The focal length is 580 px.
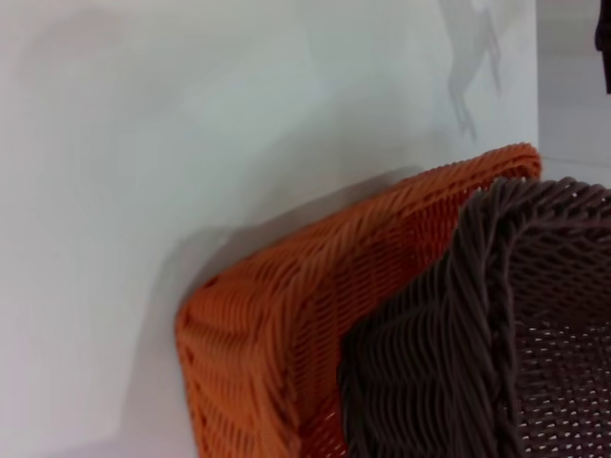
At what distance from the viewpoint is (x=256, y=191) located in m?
0.32

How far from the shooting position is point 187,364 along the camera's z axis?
28.1 centimetres

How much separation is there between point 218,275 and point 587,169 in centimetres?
76.9

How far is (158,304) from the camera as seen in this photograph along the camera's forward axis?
0.915ft

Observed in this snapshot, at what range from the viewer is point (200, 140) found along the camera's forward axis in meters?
0.28

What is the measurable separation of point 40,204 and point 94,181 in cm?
2.4

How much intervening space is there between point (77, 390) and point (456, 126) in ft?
1.18

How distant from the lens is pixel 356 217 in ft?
0.88

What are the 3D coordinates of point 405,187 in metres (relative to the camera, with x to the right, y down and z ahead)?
(0.047, -0.022, 0.293)

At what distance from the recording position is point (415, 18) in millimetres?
404

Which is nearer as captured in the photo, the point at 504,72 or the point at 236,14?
the point at 236,14

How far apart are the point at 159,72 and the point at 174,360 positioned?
14.0 cm

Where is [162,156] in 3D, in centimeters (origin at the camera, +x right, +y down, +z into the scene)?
(-6.8, -3.4, 26.4)

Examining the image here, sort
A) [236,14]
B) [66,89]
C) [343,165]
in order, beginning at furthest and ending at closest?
[343,165] > [236,14] > [66,89]

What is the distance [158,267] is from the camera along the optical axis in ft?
0.90

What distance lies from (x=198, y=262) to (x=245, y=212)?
0.129 ft

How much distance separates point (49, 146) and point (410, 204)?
16.7 centimetres

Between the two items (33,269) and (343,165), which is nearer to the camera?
(33,269)

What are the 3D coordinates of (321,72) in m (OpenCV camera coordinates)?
(0.005, -0.092, 0.338)

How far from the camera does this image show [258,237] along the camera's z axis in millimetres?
325

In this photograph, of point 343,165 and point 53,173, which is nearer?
point 53,173

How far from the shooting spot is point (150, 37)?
0.25 metres

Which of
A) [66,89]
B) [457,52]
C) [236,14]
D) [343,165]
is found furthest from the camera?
[457,52]
